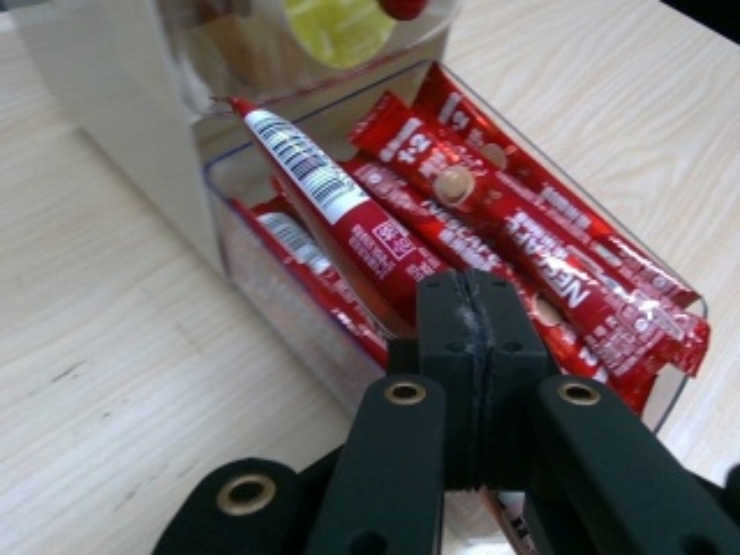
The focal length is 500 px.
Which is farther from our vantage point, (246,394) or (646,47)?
(646,47)

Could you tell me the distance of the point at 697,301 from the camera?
0.189m

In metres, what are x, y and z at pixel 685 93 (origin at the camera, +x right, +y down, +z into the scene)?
(0.257, -0.150, 0.385)

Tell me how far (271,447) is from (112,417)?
63mm

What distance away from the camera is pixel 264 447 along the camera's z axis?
20.3cm

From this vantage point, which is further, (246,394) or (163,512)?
(246,394)

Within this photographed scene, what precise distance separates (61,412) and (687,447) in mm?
266

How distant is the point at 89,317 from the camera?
228 mm

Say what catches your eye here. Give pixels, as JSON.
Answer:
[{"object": "clear plastic tray", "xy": [685, 375]}]

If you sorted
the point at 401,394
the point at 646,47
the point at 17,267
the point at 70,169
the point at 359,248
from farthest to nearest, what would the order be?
the point at 646,47 > the point at 70,169 > the point at 17,267 > the point at 359,248 > the point at 401,394

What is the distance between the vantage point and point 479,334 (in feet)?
0.278

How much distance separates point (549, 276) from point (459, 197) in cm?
4.4

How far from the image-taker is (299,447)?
204 millimetres

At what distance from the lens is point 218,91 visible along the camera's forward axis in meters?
0.154

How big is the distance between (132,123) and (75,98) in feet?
0.222

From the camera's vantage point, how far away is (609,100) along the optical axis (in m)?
0.366

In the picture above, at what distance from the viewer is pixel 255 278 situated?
0.197 m

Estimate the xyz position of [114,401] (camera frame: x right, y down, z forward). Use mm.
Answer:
(-101, 49, 209)
